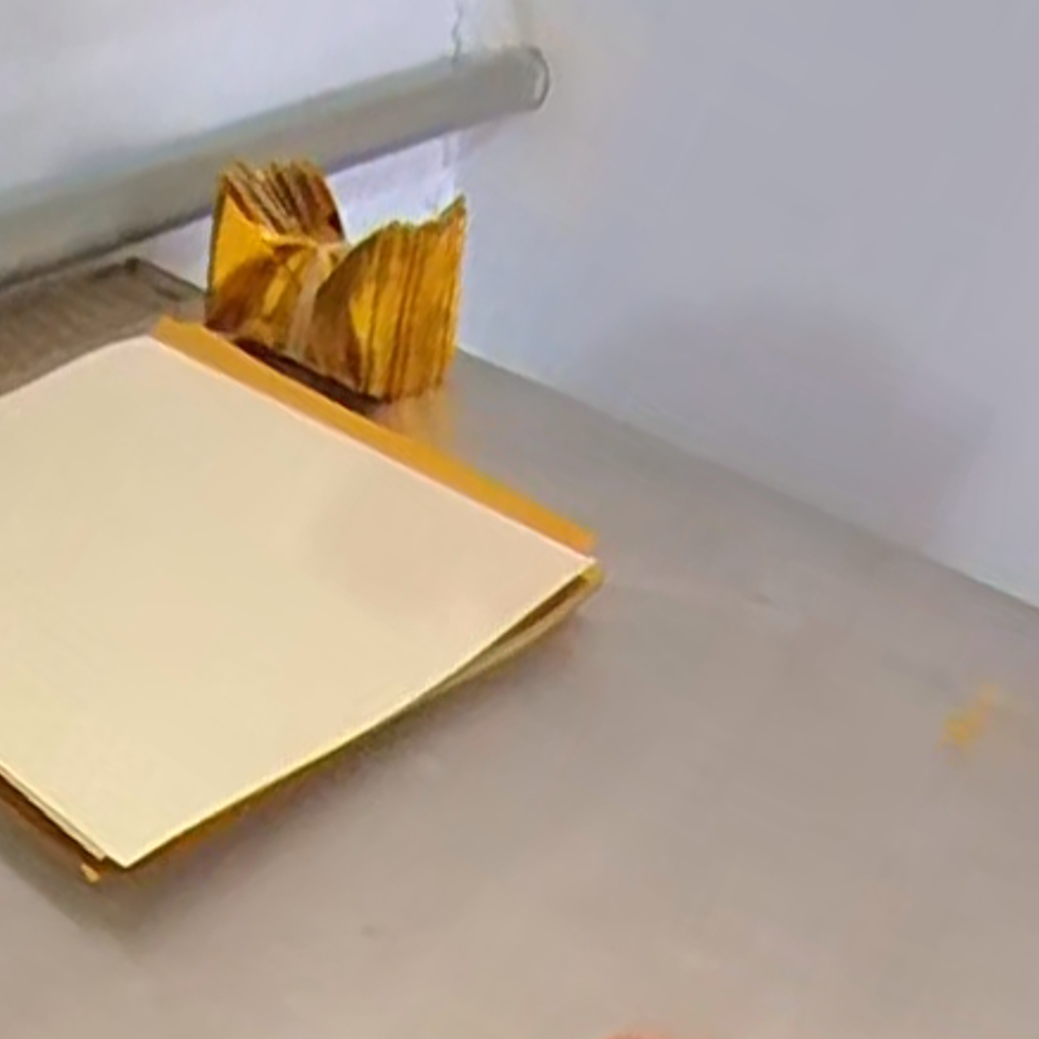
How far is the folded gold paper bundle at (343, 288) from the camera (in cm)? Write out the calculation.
Edges: (206, 283), (461, 283)
Actual size ≈ 11.3 cm
Size in the image = 461 - 206 = 255 px
Focal length ≈ 1530 px
Distance = focal length × actual size / size in the image = 1530 × 11.3 / 255 = 67.8 cm
